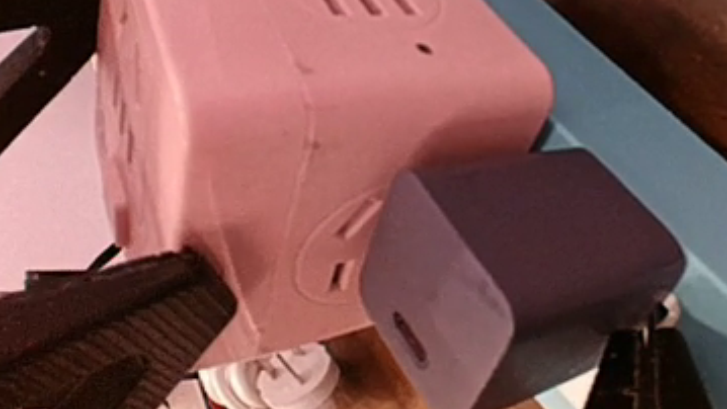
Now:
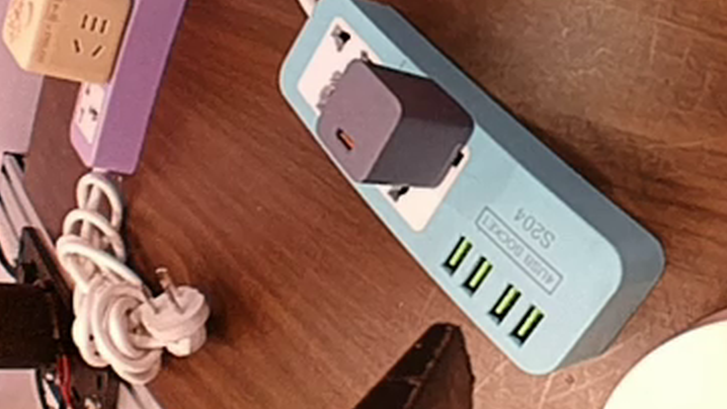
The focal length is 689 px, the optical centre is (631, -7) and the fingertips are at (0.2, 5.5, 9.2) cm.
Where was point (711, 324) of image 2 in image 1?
out of view
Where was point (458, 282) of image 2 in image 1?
out of view
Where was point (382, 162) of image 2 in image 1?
[488, 398]
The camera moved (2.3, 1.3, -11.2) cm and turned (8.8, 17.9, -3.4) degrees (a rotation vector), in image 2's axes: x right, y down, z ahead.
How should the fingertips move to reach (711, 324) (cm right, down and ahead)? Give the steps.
Same point in image 1: out of view, so can't triangulate
Depth ~ 16.0 cm
Right of the camera ~ 2.0 cm
Down from the camera ~ 8.4 cm
From the fingertips = (right, down, depth) - fingertips = (2.0, 8.4, 16.0) - (0.2, 5.5, 9.2) = (1.8, 2.9, 6.8) cm
Between the fingers? no
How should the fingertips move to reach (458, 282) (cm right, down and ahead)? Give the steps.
Same point in image 1: out of view, so can't triangulate
Depth ~ 19.0 cm
Right of the camera ~ -5.2 cm
Down from the camera ~ 8.7 cm
From the fingertips = (right, down, depth) - fingertips = (-5.2, 8.7, 19.0) - (0.2, 5.5, 9.2) = (-5.4, 3.2, 9.8) cm
Between the fingers? no
